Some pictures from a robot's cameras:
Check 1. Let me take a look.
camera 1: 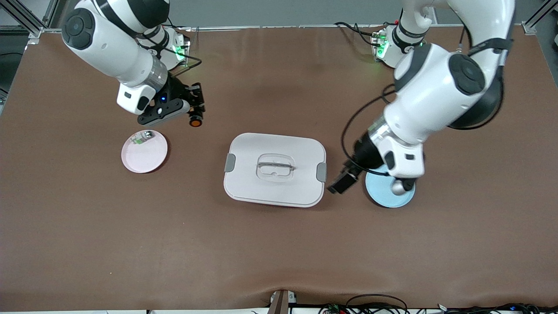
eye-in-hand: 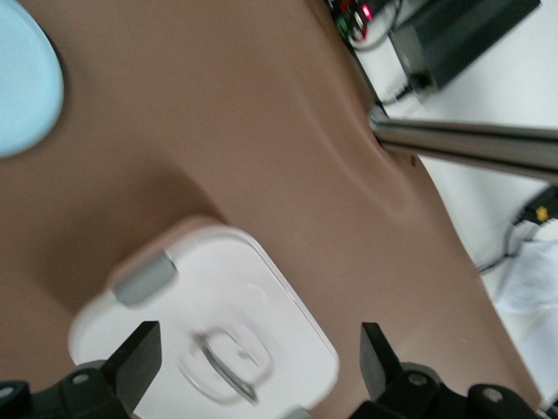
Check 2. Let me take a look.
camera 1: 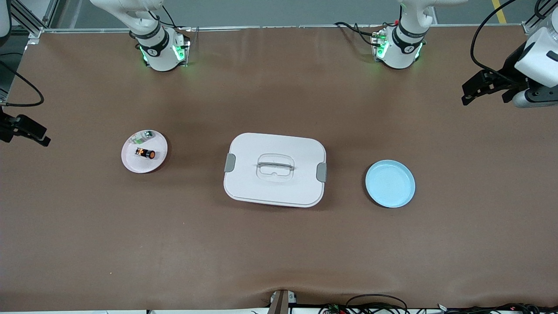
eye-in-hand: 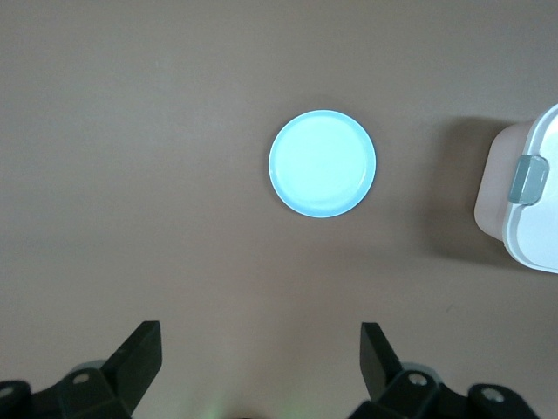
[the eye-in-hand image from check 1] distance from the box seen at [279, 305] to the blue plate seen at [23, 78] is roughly 40cm
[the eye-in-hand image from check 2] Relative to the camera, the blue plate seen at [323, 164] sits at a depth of 60cm.
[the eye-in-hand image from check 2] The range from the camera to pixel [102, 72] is 59cm.
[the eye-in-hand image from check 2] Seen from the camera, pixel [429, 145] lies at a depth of 60cm.
